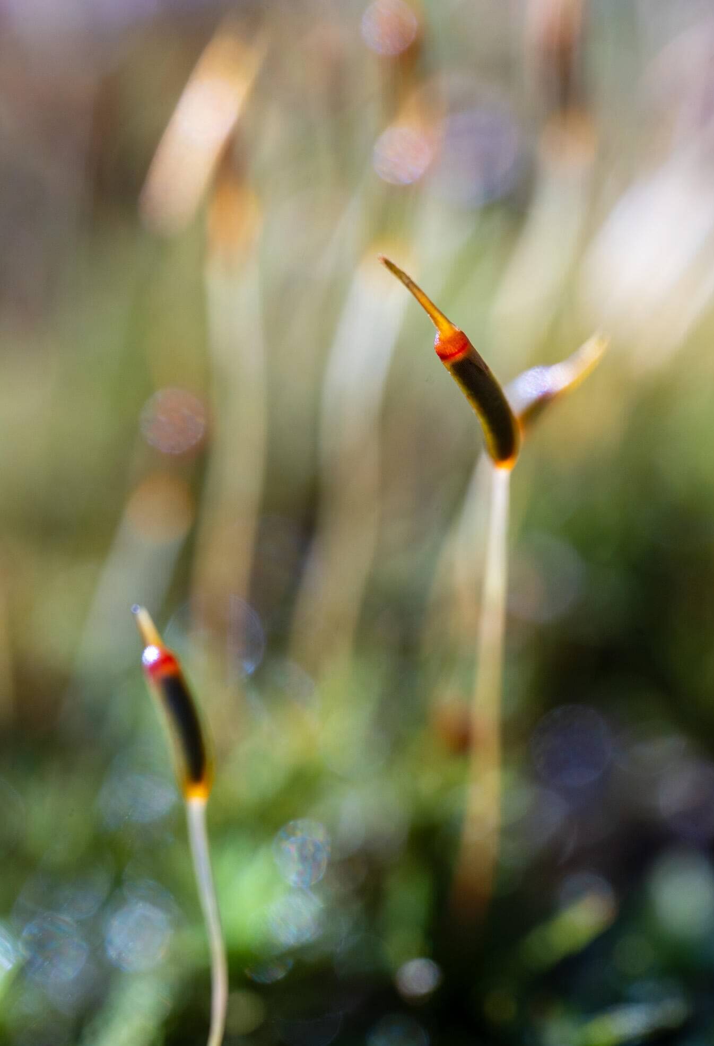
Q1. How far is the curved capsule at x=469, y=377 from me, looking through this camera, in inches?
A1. Maybe 0.8 inches.

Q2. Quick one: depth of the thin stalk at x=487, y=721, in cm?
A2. It's 3.1 centimeters away.

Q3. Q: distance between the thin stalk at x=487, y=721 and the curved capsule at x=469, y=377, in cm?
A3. 1.3 centimeters or so.

